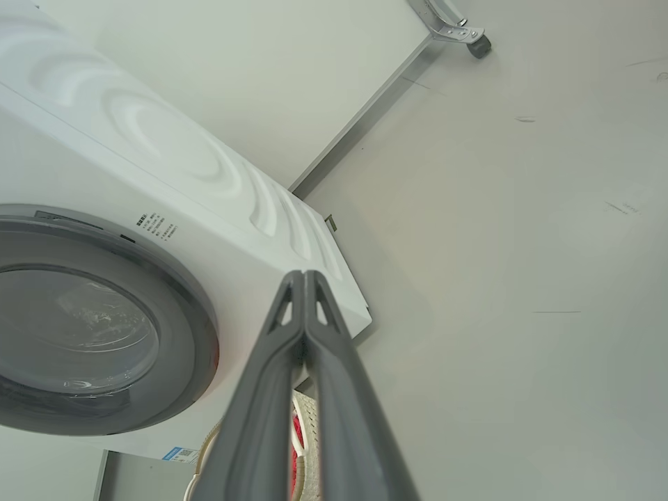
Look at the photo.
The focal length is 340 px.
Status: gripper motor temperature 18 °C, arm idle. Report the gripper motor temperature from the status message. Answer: The gripper motor temperature is 18 °C.
From where this photo was taken, how far away is the spot at pixel (131, 357)? Answer: About 541 mm.
distance from the caster wheel at (478, 46) to the spot at pixel (121, 467)? Answer: Straight line: 1659 mm.
What's the range from the camera to the caster wheel at (478, 46)? Answer: About 809 mm from the camera.
In this picture, how far from the camera is the washing machine at (56, 160)? Answer: Looks like 353 mm.
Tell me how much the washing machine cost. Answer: I can't tell what it cost from a photo.
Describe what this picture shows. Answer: A grey two-fingered gripper points toward a pale grey floor, with a white front-loading washing machine on the left, part of a woven basket with something red in it near the bottom, and a metal leg with a black caster at the top.
